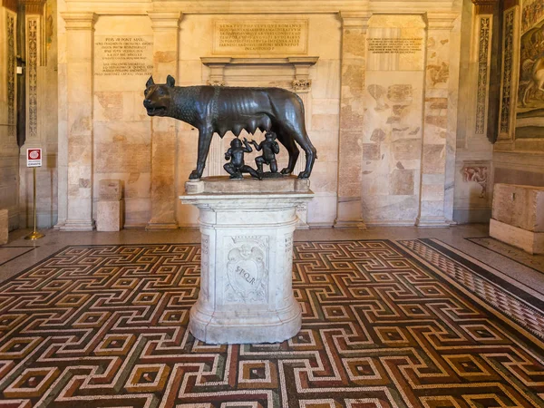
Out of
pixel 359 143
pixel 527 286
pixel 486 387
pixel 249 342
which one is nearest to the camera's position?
pixel 486 387

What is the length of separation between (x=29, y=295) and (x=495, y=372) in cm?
468

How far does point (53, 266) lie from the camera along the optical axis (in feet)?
19.4

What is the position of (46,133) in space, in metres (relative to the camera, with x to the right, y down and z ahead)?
(-4.80, -1.50, 9.12)

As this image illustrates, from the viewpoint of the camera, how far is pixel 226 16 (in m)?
8.55

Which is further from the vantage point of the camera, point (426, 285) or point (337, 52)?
point (337, 52)

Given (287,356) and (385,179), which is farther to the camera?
(385,179)

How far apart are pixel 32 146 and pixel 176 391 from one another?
311 inches

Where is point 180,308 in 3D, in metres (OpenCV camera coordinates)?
(-0.95, 1.09, 4.48)

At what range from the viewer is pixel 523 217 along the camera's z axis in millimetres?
6980

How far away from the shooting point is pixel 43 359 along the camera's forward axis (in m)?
3.40

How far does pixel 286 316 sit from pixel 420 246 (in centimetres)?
416

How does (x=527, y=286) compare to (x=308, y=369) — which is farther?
(x=527, y=286)

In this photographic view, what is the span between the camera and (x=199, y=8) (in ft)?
27.7

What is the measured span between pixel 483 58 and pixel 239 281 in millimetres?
8590

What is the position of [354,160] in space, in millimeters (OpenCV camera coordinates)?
(1679, -872, 8672)

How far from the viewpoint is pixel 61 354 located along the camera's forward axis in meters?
3.48

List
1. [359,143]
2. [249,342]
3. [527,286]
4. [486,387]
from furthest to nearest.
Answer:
[359,143] > [527,286] > [249,342] > [486,387]

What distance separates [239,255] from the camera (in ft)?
12.1

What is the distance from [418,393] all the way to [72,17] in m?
8.84

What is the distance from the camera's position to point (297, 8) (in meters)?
8.50

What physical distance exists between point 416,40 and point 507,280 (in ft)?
17.9

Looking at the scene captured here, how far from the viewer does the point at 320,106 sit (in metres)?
8.70
